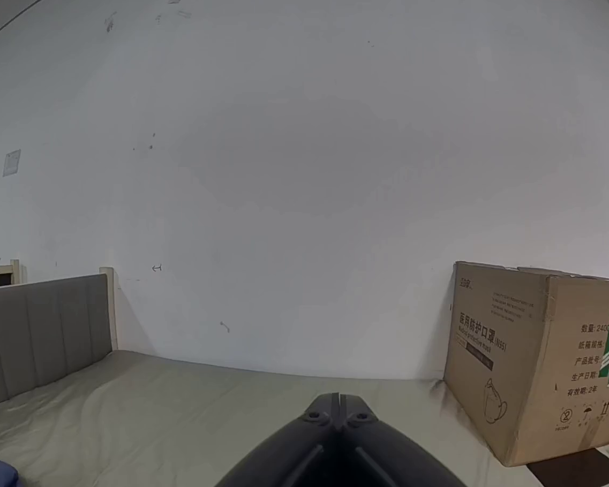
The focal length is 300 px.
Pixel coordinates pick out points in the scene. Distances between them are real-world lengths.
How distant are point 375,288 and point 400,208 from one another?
33.1 cm

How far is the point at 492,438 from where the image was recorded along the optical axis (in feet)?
1.995

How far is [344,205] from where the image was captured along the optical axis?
3.857 feet

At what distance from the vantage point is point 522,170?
1.072 meters

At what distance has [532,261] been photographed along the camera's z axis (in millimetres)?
1059

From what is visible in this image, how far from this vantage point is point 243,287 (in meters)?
1.216

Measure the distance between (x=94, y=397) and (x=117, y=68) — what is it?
1.608 m

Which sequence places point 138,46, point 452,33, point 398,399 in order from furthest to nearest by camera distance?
point 138,46 → point 452,33 → point 398,399

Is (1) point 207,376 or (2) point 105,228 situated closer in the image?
(1) point 207,376

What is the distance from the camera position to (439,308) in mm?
1124

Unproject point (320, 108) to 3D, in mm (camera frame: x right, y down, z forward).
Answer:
(57, -562, 1193)

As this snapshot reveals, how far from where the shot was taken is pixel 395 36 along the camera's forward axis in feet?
3.801

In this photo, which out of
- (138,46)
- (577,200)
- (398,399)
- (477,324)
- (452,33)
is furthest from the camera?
(138,46)

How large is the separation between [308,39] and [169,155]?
0.812 meters

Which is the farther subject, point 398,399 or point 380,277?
point 380,277

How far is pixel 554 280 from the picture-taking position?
1.659 ft

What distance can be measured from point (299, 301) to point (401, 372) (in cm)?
51.5

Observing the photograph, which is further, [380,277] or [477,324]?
[380,277]

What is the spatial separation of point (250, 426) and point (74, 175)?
1.527 meters

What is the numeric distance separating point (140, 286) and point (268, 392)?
76.6 cm

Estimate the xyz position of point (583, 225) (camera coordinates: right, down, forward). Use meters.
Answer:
(1.287, -0.121, 1.018)

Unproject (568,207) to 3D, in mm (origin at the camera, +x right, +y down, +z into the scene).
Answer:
(1187, -194, 1032)

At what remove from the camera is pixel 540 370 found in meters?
0.502
